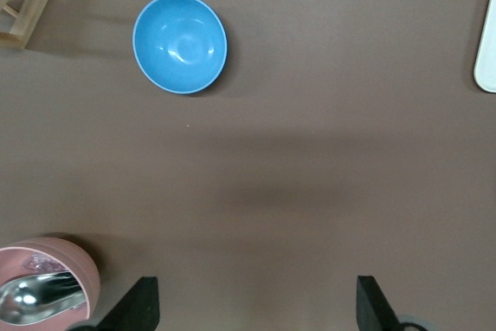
Does aligning the hand with the blue bowl at column 179, row 40 involve moving right?
Answer: no
Camera-to-blue bowl at column 179, row 40 range (centimeters)? No need to be exact.
Answer: 50 cm
In the gripper frame, what's the up/down move from the current aim to the blue bowl at column 179, row 40 (centimeters)? No need to be exact.
Answer: 21 cm up
